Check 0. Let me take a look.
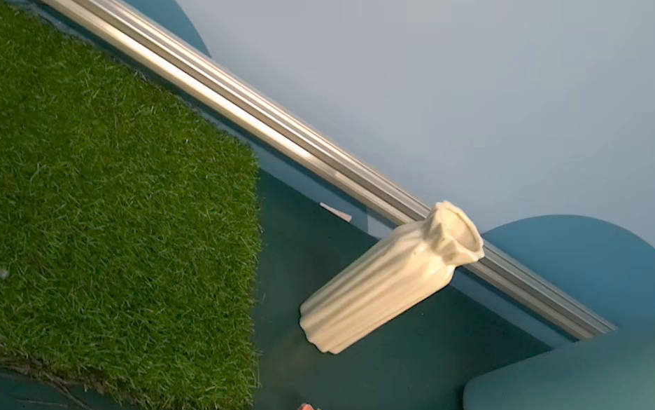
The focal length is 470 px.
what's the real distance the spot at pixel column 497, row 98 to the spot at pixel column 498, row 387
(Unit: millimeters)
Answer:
~275 mm
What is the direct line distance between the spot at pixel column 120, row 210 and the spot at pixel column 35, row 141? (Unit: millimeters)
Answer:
~89 mm
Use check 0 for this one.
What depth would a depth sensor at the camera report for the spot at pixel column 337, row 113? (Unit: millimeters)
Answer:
~533 mm
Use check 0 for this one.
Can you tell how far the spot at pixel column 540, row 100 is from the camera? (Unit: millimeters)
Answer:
~524 mm
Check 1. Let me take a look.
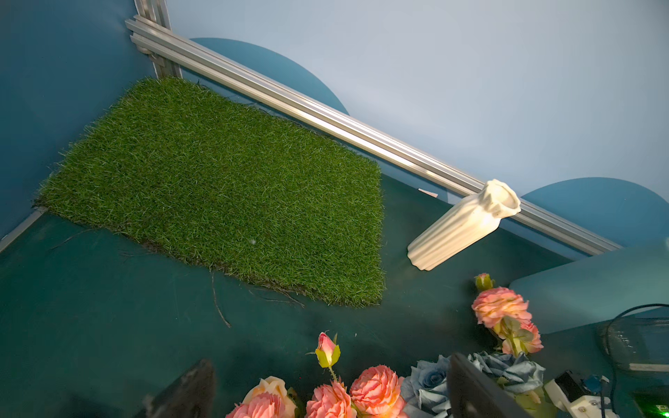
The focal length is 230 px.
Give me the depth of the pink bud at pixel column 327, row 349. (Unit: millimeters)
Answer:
~264 mm
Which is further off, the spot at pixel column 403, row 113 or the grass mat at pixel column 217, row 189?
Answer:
the spot at pixel column 403, row 113
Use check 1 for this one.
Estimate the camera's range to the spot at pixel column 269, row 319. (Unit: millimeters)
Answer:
~312 mm
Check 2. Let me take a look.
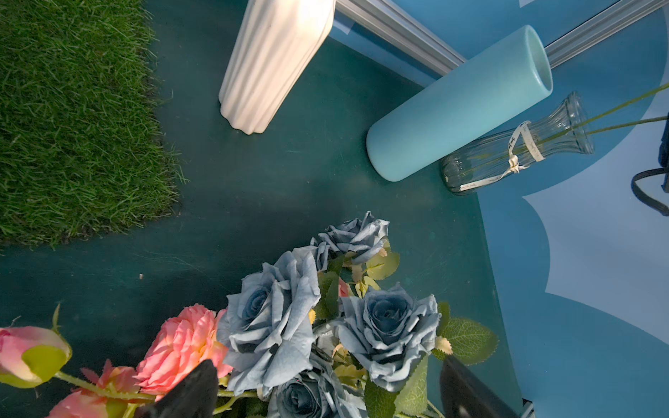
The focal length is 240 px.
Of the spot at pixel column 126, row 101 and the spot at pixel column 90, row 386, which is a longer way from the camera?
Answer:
the spot at pixel column 126, row 101
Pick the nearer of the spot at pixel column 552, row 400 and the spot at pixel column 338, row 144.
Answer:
the spot at pixel column 338, row 144
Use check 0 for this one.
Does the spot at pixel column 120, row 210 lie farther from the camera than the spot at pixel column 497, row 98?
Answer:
no
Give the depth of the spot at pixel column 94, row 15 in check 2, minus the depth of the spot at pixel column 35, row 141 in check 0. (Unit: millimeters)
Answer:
-152 mm
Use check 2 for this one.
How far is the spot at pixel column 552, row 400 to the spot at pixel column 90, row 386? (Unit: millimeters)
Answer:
~779 mm
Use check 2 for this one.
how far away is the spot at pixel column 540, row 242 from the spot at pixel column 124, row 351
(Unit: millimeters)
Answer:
~721 mm
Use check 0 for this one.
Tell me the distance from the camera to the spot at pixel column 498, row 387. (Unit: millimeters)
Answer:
~524 mm
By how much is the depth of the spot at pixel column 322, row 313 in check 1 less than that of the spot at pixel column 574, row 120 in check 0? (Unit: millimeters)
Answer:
204 mm
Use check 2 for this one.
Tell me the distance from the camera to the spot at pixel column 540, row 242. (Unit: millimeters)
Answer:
~539 mm
